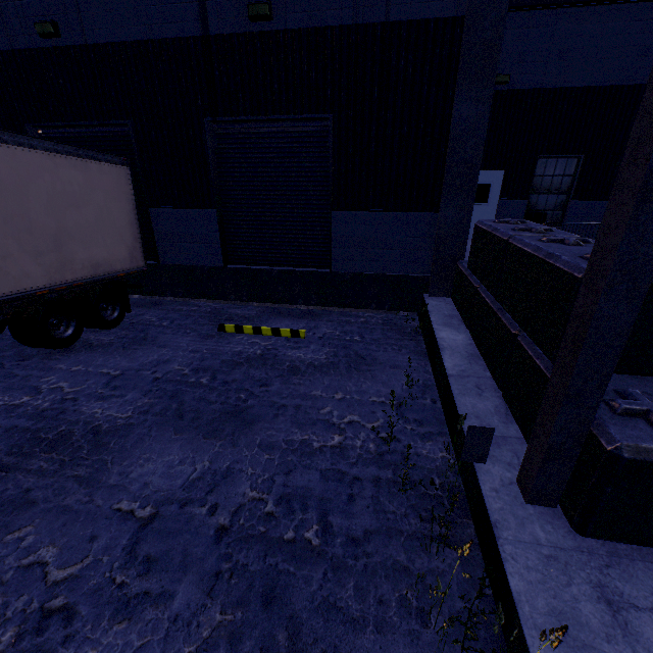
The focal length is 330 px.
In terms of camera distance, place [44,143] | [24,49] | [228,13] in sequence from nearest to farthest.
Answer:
[44,143]
[228,13]
[24,49]

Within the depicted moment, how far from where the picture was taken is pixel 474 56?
6.19 meters

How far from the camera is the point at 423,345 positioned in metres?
7.38

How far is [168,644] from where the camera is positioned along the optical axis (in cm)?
233

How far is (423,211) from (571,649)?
7.27m

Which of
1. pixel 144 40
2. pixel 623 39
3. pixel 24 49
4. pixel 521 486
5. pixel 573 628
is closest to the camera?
pixel 573 628

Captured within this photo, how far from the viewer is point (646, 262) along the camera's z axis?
79.6 inches

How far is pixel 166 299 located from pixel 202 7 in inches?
305

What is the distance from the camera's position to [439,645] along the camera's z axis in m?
2.34

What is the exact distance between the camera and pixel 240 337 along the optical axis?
771 cm

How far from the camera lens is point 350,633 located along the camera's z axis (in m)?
2.40

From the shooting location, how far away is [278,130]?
25.1ft

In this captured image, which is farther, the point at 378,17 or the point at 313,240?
the point at 313,240

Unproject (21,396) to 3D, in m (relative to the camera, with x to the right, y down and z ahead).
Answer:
(-4.90, 1.13, 5.26)

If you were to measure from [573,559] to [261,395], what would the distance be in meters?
4.17

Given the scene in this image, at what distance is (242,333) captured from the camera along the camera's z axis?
26.0 ft

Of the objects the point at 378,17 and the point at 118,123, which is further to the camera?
the point at 118,123

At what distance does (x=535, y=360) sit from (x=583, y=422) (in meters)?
1.09

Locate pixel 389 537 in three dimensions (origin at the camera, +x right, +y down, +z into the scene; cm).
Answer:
(60, 200, 310)

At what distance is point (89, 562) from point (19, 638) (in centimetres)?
55

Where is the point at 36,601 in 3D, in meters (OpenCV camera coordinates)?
(-2.28, 2.16, 2.56)

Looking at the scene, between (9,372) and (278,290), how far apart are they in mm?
5719

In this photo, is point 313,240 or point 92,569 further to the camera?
point 313,240
